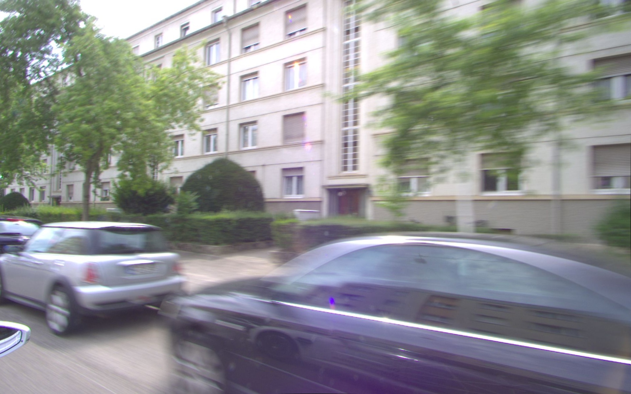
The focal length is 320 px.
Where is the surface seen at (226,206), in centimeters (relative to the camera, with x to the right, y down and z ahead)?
(-365, 14, 1325)

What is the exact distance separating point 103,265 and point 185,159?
20901 millimetres

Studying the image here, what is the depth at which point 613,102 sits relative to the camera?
21.4 ft

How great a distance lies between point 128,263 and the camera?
4.42m

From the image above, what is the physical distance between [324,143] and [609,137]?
1166 cm

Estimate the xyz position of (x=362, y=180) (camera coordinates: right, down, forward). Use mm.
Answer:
(2357, -1108, 16308)

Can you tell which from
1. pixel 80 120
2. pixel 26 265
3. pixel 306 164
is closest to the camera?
pixel 26 265

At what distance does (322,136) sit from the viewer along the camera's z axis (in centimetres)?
1753

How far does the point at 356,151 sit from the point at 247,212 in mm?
9346

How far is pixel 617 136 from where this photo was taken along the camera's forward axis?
36.7 ft

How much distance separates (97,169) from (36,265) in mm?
13232

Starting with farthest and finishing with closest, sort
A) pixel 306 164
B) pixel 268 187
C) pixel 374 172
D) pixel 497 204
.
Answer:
pixel 268 187 → pixel 306 164 → pixel 374 172 → pixel 497 204

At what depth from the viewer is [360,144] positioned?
16556mm

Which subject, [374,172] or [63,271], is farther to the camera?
[374,172]

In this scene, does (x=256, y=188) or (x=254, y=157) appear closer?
(x=256, y=188)

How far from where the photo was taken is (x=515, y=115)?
19.4 feet

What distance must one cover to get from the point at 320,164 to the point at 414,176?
5.10 meters

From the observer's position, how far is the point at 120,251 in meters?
4.51

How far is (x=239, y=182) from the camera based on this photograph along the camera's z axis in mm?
13906

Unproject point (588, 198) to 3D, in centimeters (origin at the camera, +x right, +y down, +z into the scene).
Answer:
(969, -15, 1146)

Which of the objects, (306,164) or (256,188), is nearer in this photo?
(256,188)

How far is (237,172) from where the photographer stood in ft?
46.8

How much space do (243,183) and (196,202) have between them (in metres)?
2.13
